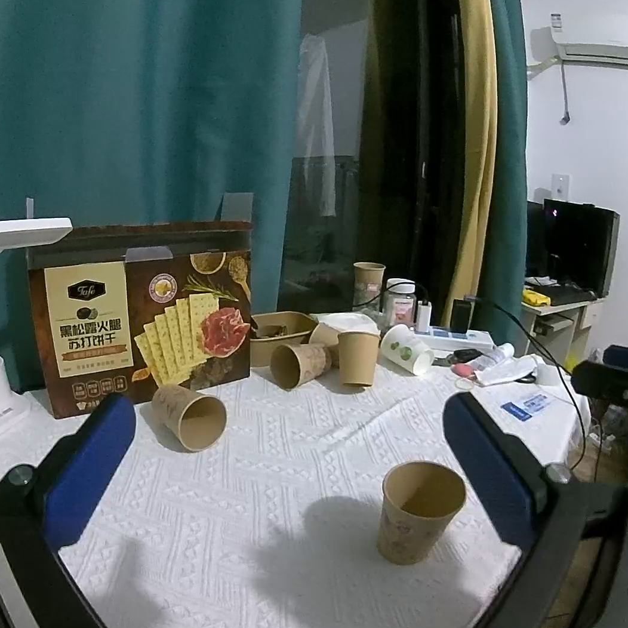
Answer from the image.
Before I do anything, I need to know how wide the printed brown paper cup at <293, 365> is.
[A] 6.2cm [B] 9.0cm

A

Quick question, how long is the printed brown paper cup at <293, 365>?
[A] 10.2cm [B] 5.1cm

A

distance from the white cup at <403, 348> to the printed brown paper cup at <293, 365>?
[A] 33.6cm [B] 20.3cm [C] 55.7cm

B

